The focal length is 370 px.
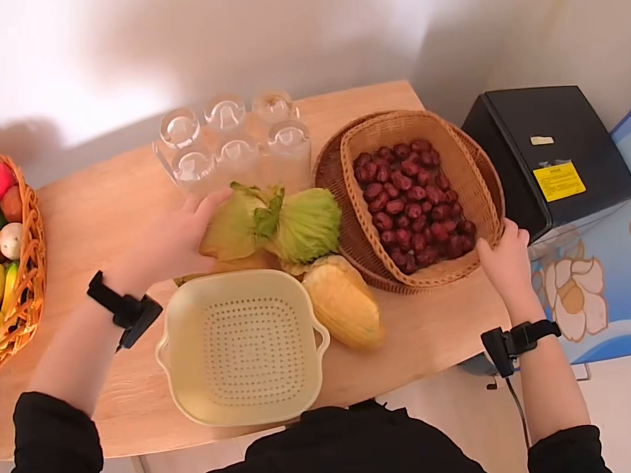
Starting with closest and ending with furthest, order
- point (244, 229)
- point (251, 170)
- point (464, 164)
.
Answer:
point (244, 229)
point (251, 170)
point (464, 164)

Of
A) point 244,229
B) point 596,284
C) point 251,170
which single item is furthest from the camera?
point 596,284

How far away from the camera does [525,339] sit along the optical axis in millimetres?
383

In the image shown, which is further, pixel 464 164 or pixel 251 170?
pixel 464 164

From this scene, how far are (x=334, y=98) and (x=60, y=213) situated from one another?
0.649 m

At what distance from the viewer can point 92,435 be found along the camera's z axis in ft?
0.924

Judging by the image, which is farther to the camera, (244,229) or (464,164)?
(464,164)

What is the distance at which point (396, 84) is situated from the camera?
2.537 ft

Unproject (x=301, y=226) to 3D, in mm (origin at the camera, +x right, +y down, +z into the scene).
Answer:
(-20, -14, 513)

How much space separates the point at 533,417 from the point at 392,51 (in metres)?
0.841

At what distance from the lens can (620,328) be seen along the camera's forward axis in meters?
0.705

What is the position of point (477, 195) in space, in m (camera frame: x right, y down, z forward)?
(0.277, -0.070, 0.583)

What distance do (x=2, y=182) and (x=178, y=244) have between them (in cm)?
47.6

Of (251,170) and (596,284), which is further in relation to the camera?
(596,284)

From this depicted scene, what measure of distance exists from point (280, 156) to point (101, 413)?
0.552 m

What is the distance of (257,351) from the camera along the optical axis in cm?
56.8

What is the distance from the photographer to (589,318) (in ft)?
2.686

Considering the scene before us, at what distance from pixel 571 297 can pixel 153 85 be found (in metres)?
1.218

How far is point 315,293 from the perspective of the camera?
1.728 ft

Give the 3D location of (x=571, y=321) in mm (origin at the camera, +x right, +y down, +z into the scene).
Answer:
(782, 264, 903)

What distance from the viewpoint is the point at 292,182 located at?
56.7 cm

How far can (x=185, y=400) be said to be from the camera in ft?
1.600

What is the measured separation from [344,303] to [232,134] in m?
0.303
